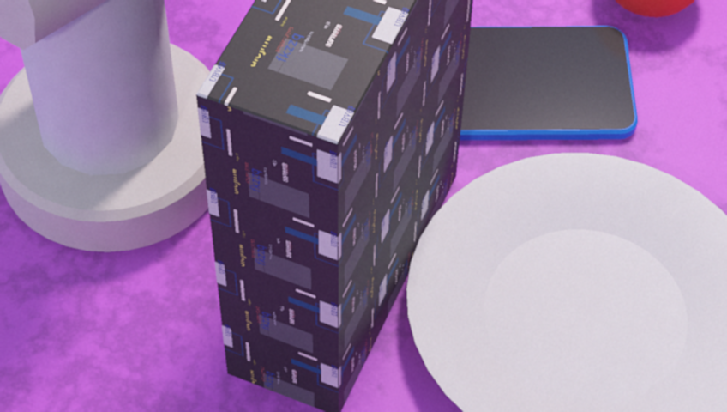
camera to point (711,87) distance pls
Answer in millimeters.
Answer:
926 mm
camera to the plate at (574,290) distance pls
Answer in millimeters.
Answer:
844 mm
camera to point (44,69) distance pls
Answer in millimeters.
Answer:
783 mm
camera to point (432,273) distance pls
Answer in millimeters.
Answer:
836 mm
camera to point (609,394) distance pls
Answer in millimeters.
Answer:
810 mm
